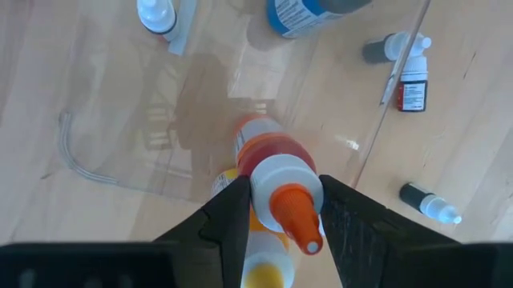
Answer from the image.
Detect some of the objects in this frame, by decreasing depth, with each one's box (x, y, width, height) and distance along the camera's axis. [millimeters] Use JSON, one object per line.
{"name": "small dropper bottle", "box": [399, 183, 63, 41], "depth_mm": 201}
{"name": "clear plastic sheet", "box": [57, 0, 370, 202], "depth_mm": 175}
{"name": "small dropper bottle", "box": [362, 31, 70, 33], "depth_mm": 170}
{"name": "yellow bottle", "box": [212, 169, 83, 119], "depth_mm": 103}

